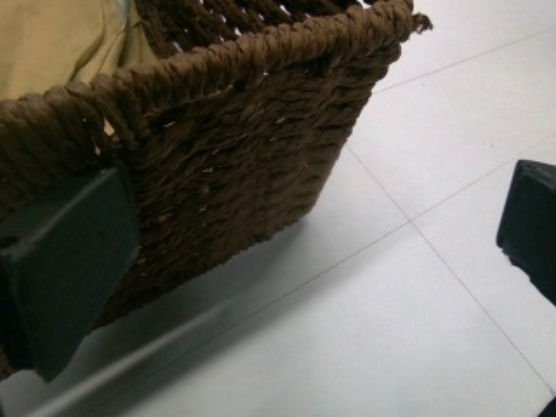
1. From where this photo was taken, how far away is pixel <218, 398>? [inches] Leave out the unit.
6.0
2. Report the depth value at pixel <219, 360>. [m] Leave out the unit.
0.161
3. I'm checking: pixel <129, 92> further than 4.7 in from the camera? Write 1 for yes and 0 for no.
0
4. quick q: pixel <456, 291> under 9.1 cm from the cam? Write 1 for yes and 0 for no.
0
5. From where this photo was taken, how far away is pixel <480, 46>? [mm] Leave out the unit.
320
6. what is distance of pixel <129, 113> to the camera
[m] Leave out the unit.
0.077
